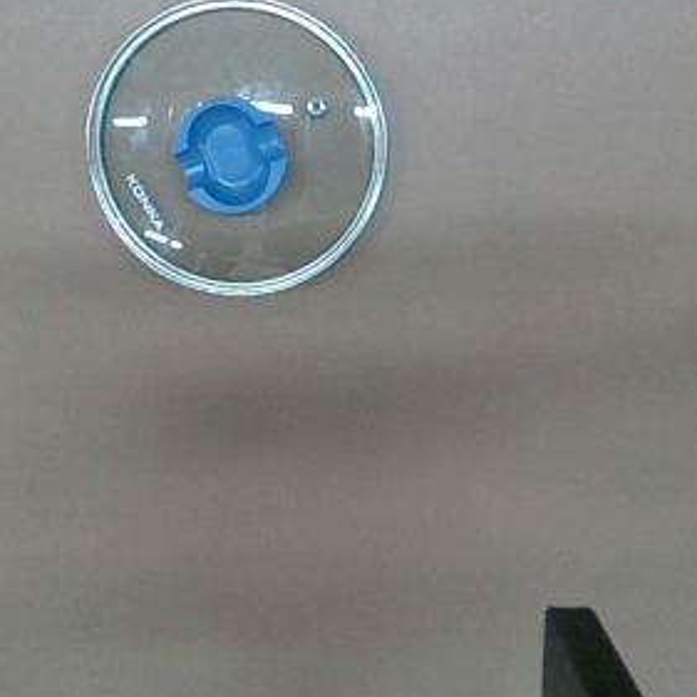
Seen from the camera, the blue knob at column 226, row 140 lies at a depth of 50.3 centimeters.
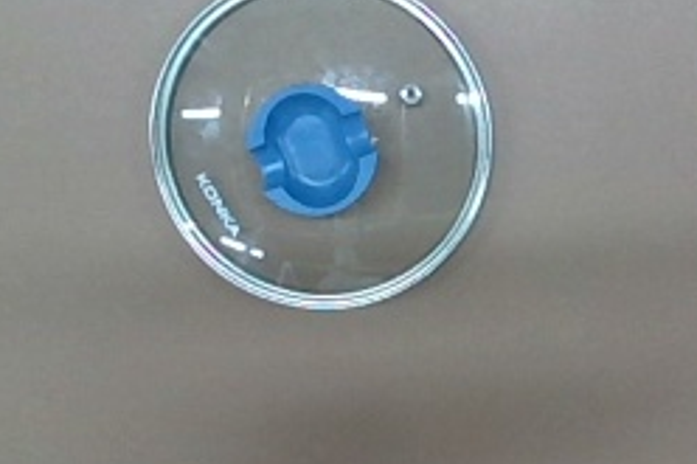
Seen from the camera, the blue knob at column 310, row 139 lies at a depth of 50.2 centimeters.
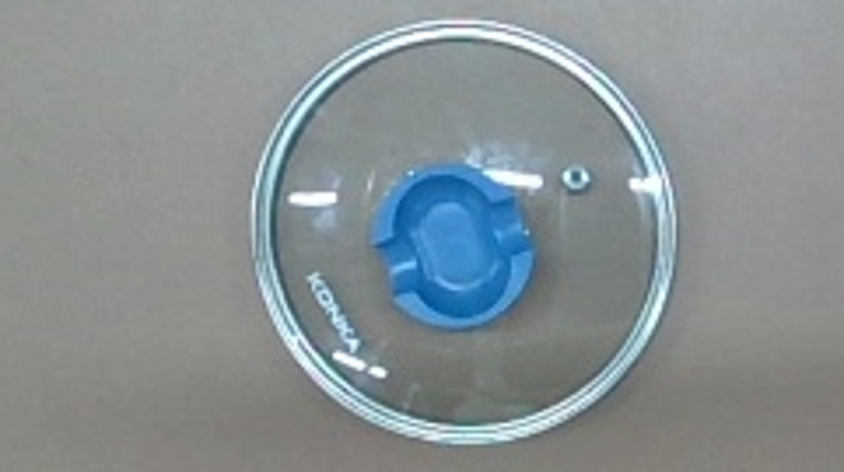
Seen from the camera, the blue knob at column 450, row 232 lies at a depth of 50.1 centimeters.
